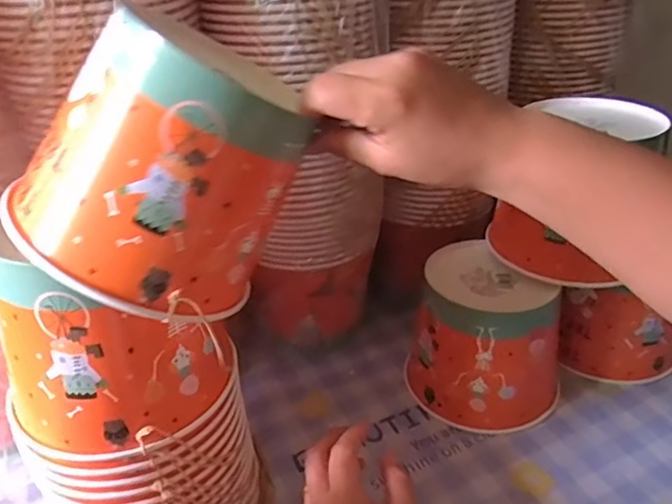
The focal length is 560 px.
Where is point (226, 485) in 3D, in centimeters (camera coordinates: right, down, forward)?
(-8.4, 17.9, 43.2)

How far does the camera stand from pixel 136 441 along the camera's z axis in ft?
1.19

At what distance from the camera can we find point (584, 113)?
0.56 meters

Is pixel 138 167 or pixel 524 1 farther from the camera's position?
pixel 524 1

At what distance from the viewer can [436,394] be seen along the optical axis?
1.873ft

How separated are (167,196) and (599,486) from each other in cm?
45.2

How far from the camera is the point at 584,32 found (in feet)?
2.04

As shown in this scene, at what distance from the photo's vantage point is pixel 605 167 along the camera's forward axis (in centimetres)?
28.1

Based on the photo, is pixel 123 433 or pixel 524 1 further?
pixel 524 1

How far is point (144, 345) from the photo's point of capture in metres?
0.35

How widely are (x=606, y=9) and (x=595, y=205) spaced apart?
430mm

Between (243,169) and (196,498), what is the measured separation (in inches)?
9.84

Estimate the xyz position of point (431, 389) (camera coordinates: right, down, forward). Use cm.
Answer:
(9.8, 14.1, 57.4)

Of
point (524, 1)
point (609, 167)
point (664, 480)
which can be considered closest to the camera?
point (609, 167)

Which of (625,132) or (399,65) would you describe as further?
(625,132)

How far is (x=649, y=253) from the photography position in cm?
28.1

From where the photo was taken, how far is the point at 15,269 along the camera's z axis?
1.029 ft

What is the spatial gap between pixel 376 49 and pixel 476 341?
27.9 cm

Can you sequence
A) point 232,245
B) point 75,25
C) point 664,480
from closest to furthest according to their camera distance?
point 232,245 < point 75,25 < point 664,480

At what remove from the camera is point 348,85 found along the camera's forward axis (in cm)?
29.4

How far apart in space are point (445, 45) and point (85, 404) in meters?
0.43

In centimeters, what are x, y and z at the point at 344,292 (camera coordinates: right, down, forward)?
(1.0, 4.5, 61.6)

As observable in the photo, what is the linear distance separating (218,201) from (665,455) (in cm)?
48.8
